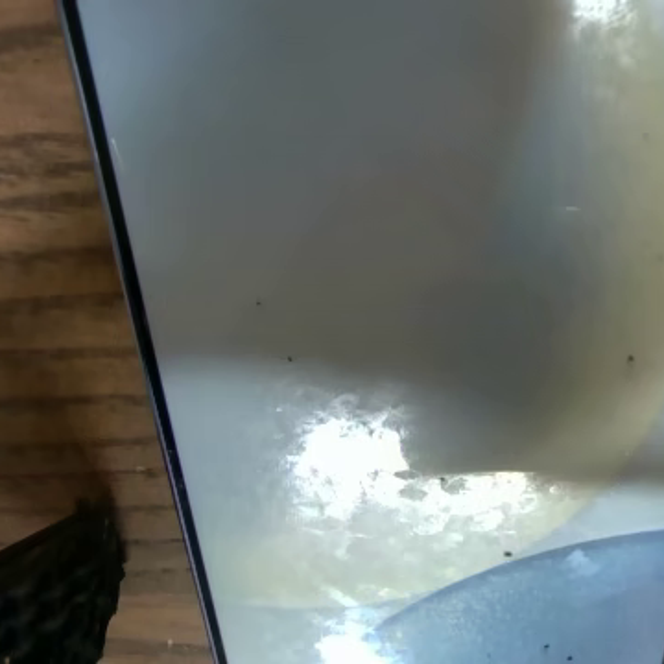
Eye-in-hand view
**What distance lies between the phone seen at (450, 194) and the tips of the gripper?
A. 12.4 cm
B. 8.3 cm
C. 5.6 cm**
C

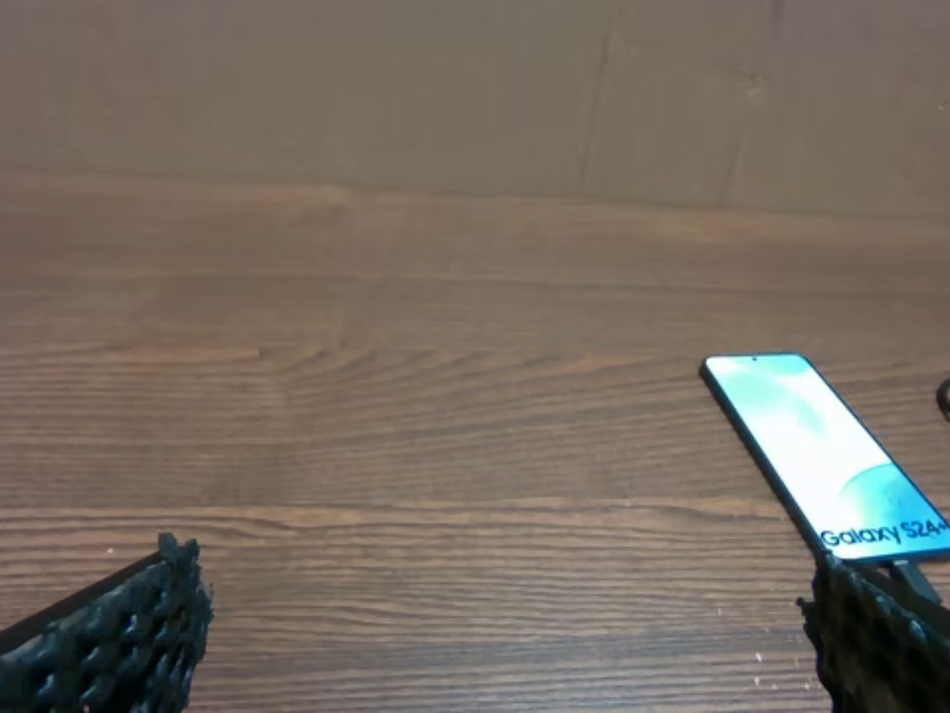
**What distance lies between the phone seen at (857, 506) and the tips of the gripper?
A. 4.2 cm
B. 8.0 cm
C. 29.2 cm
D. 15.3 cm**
C

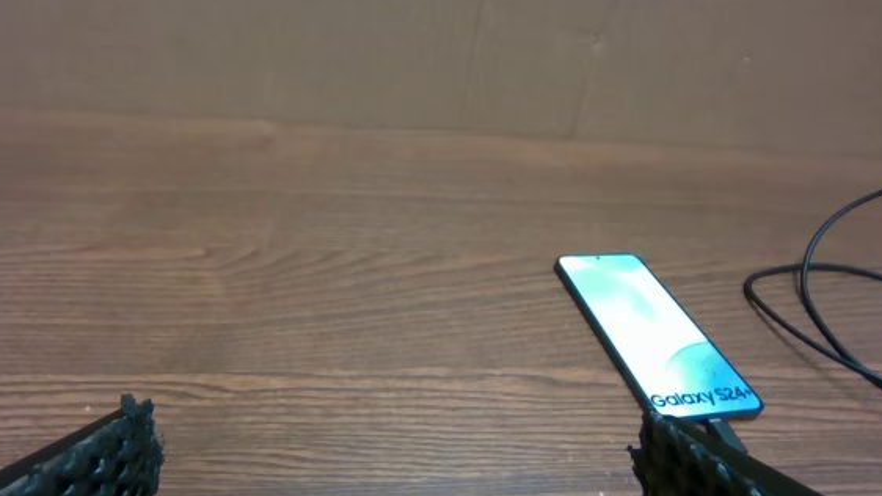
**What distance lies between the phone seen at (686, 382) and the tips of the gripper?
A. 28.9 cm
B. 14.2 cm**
A

